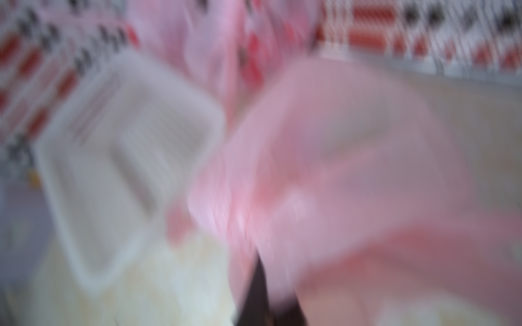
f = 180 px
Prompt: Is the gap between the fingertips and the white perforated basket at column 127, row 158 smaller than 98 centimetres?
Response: Yep.

